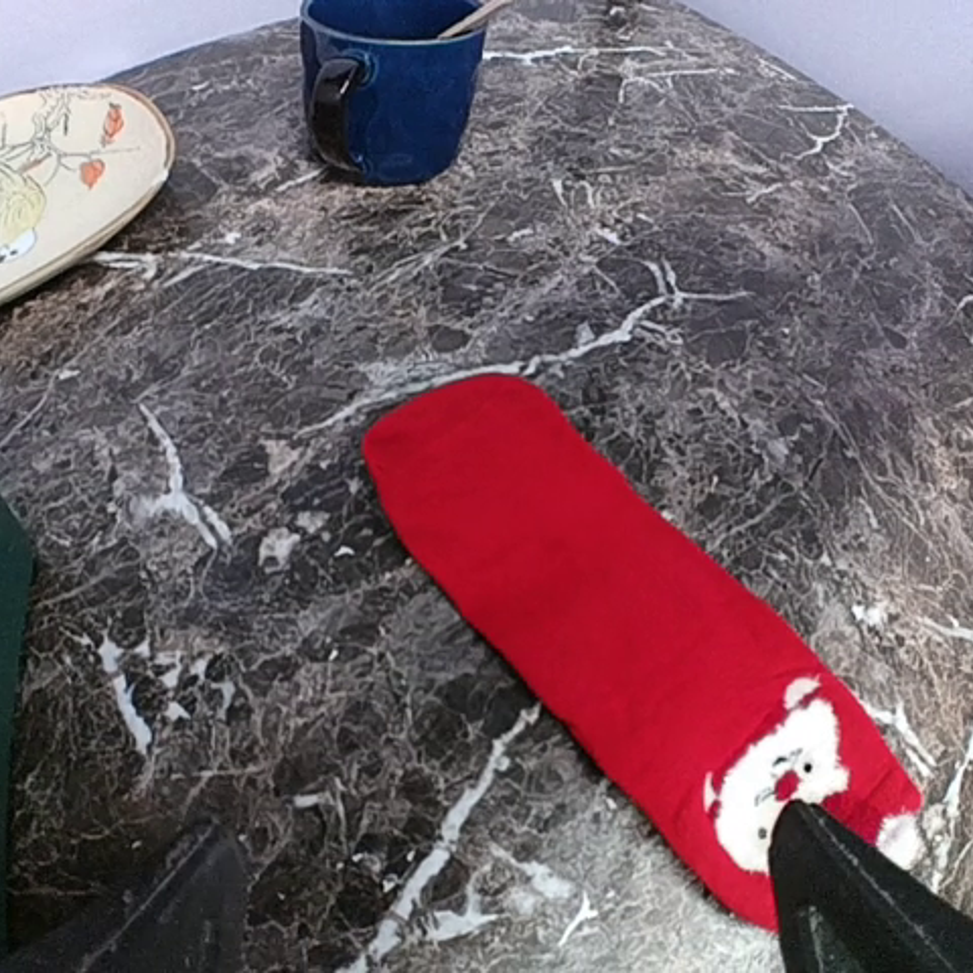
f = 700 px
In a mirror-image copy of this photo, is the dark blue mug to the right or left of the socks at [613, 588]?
Right
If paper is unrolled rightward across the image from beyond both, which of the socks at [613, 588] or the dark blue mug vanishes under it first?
The dark blue mug
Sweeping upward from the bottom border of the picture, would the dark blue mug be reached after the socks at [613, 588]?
Yes
